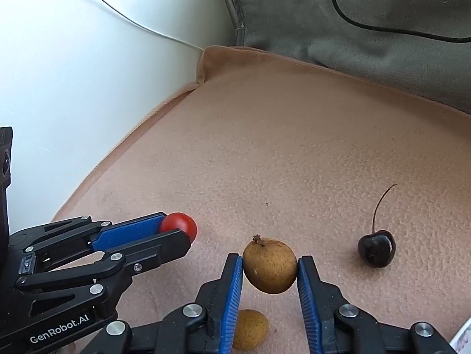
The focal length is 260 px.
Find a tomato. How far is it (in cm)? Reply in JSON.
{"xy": [182, 225], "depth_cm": 15.8}
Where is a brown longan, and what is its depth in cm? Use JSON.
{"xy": [269, 266], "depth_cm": 11.2}
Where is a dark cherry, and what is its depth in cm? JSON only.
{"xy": [376, 248], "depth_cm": 14.7}
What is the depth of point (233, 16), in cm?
31.6
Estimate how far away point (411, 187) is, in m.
0.182
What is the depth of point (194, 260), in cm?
18.9
